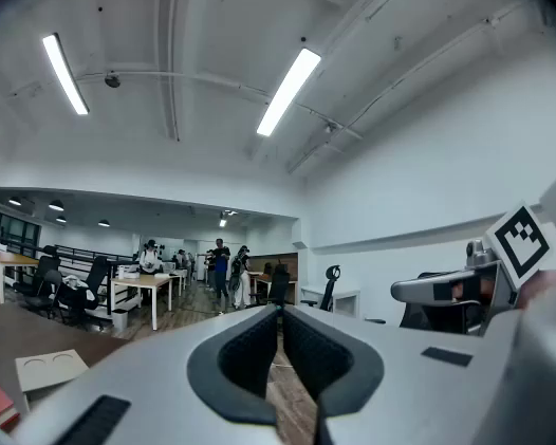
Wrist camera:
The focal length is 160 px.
lens-to-point (139, 218) distance = 12.8 ft.
lens-to-point (154, 227) distance = 13.4 ft.
lens-to-point (384, 108) distance = 5.5 ft.
